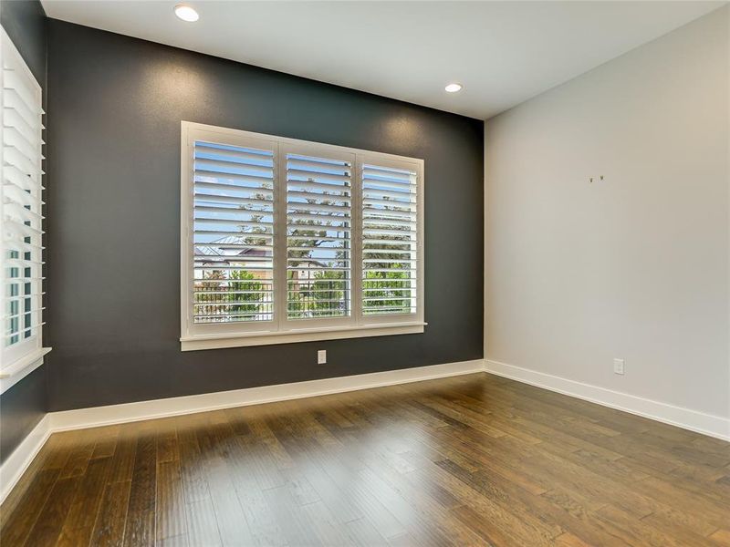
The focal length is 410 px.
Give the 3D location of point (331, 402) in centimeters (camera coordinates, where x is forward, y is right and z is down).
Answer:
(354, -29, 112)

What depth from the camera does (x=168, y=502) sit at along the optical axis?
1.98m

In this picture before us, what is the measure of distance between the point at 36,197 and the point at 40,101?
660mm

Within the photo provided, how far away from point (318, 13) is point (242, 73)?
1009 mm

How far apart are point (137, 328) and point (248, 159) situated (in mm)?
1614

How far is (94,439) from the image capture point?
2.72 metres

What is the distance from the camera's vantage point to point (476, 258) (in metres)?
4.74

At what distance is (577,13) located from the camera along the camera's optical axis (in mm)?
2779

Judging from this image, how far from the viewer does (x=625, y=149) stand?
3379 millimetres

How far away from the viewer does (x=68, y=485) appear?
2.15 meters

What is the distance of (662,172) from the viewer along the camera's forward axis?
10.2ft

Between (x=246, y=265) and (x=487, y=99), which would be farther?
(x=487, y=99)

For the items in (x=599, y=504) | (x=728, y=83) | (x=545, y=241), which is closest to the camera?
(x=599, y=504)

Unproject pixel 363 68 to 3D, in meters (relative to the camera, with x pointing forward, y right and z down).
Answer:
(3.56, -0.01, -1.79)

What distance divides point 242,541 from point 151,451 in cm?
117

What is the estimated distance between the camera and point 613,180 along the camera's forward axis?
3.46 m

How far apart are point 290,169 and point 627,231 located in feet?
9.48

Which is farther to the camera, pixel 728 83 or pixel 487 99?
pixel 487 99

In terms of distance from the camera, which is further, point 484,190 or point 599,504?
point 484,190

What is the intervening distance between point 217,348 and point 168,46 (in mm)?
2431

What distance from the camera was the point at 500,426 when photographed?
300 cm

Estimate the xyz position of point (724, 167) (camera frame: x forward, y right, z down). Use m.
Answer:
(2.79, 2.45, -0.73)

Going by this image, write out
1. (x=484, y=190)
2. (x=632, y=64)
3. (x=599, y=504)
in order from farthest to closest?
1. (x=484, y=190)
2. (x=632, y=64)
3. (x=599, y=504)
